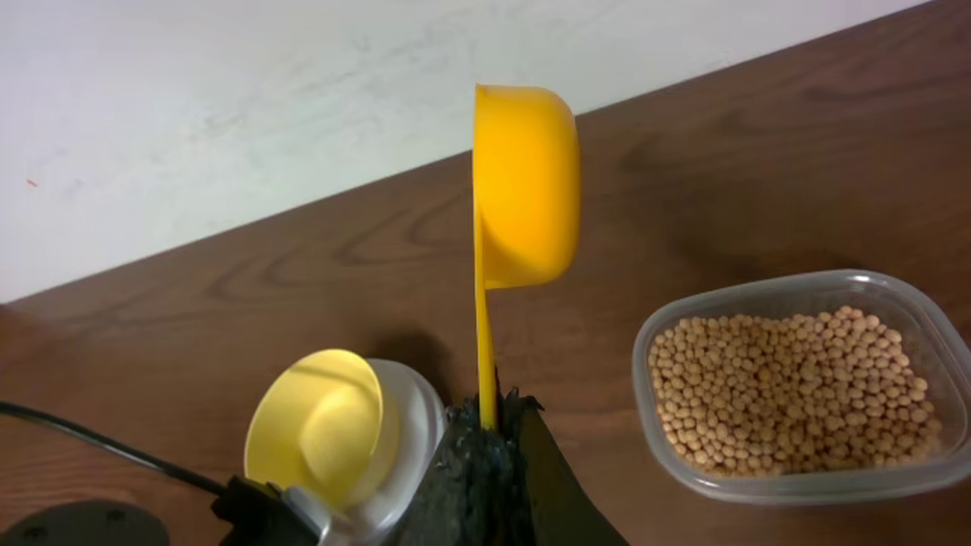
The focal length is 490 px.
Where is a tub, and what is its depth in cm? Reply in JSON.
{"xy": [803, 484], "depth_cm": 24.0}
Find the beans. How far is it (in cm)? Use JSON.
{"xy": [789, 385], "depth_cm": 28.2}
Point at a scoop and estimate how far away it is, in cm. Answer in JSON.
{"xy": [522, 181], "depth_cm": 10.7}
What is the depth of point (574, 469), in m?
0.35
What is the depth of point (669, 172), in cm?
45.9
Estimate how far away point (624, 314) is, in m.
0.40
